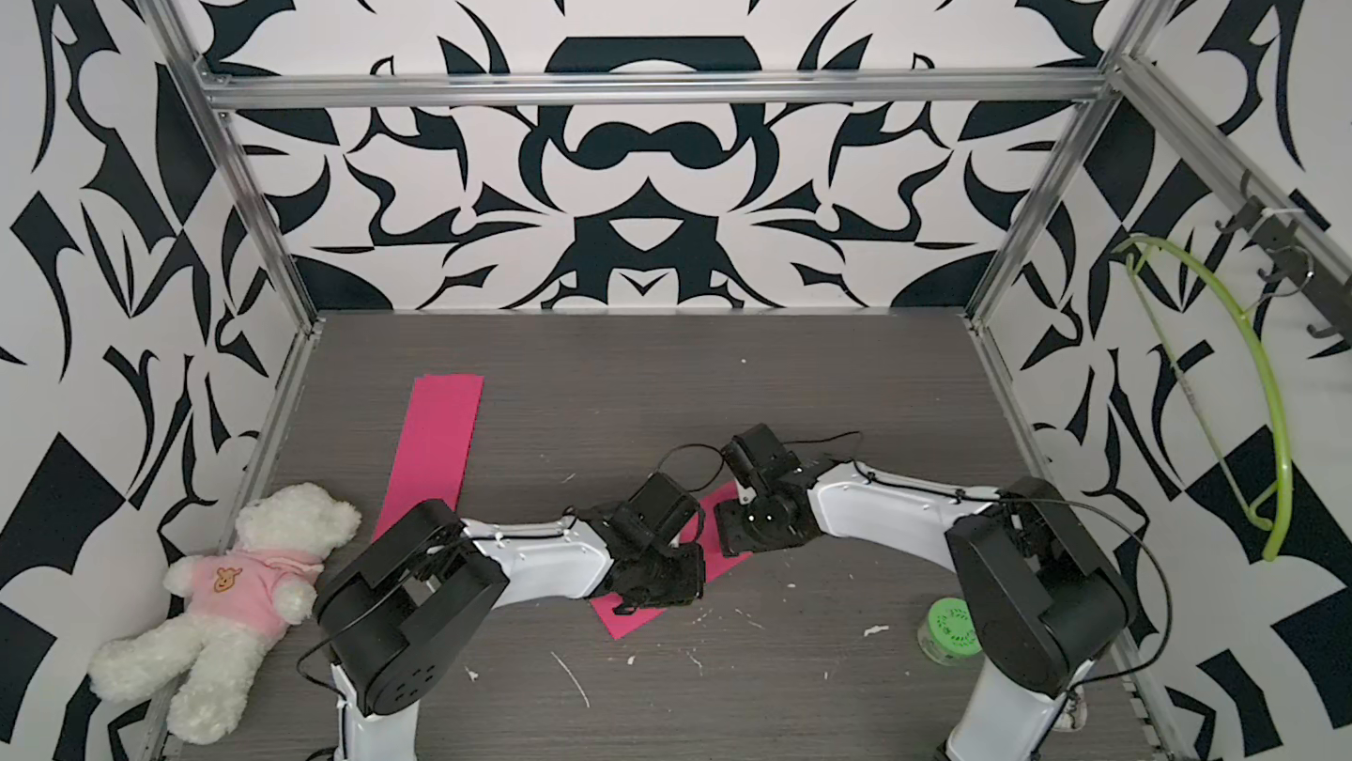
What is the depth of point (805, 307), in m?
1.273
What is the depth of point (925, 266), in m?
1.202
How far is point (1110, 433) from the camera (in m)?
0.960
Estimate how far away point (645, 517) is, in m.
0.743
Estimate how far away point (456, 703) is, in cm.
84.1
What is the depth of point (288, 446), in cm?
106.8
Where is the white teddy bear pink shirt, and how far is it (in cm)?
(238, 598), 83.1 cm
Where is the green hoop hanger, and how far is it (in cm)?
(1129, 248), 90.9 cm
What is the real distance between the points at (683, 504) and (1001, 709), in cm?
32.8
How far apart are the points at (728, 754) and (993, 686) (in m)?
0.336
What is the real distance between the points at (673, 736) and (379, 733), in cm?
38.3
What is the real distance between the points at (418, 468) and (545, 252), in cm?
40.8
